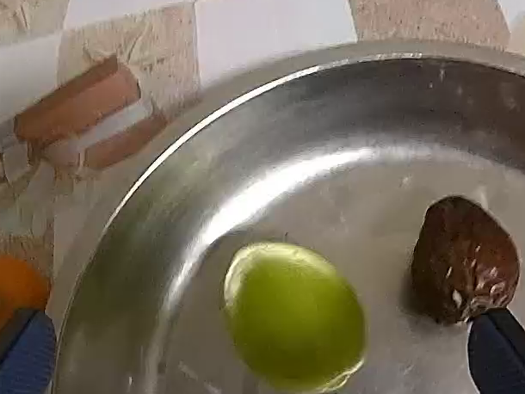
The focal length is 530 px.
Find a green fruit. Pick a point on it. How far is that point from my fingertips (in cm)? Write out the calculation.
Where the fingertips would meet: at (262, 312), depth ≈ 12.9 cm
Green fruit: at (296, 322), depth ≈ 14.2 cm
Forward = object depth − fingertip depth = 14.2 − 12.9 = 1.3 cm
Right of the fingertips ≈ 0.9 cm
Down from the fingertips ≈ 0.6 cm
Distance = √(forward² + right² + down²) = √(1.3² + 0.9² + 0.6²) = 1.7 cm
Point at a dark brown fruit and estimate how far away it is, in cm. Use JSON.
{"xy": [464, 272], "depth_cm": 14.3}
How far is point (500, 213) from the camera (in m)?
0.18
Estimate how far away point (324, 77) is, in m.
0.18
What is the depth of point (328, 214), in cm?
18.7
